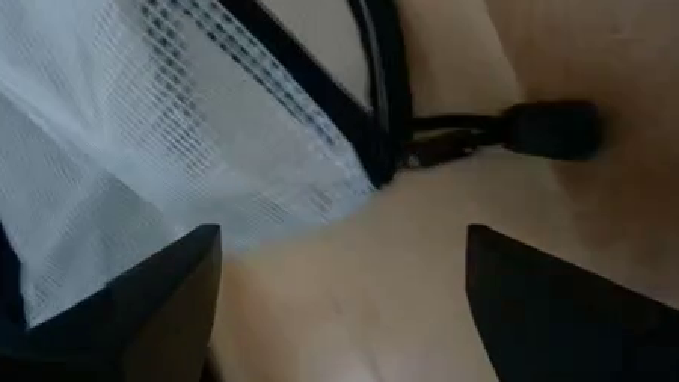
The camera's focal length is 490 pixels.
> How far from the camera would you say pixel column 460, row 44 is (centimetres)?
around 11.8 centimetres
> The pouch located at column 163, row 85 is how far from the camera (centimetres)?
around 11.4 centimetres
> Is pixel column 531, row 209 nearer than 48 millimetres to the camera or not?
no
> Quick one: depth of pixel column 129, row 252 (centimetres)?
around 21.3 centimetres
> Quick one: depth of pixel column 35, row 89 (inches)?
around 5.8 inches
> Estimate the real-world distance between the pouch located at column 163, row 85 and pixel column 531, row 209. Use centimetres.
around 9.2 centimetres
